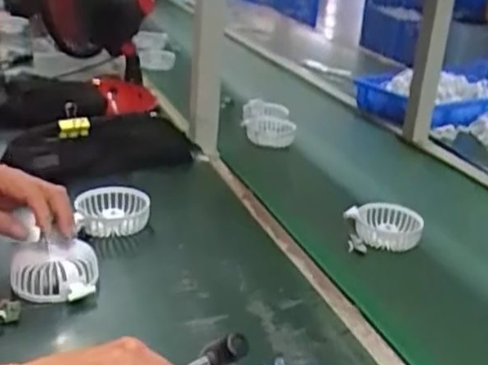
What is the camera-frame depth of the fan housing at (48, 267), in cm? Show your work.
Edges: (9, 271), (99, 271)
Actual size across the line of sight: about 9.5 cm
Size in the image = 99 - 9 = 90 px
Focal length: about 640 px
Depth = focal length * actual size / size in the image = 640 * 9.5 / 90 = 67.6 cm
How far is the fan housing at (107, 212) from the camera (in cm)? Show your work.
Edges: (75, 215), (150, 208)
Actual size across the line of sight: about 9.4 cm
Size in the image = sqrt((150 - 75)^2 + (215 - 208)^2) = 75 px
Depth = focal length * actual size / size in the image = 640 * 9.4 / 75 = 80.2 cm
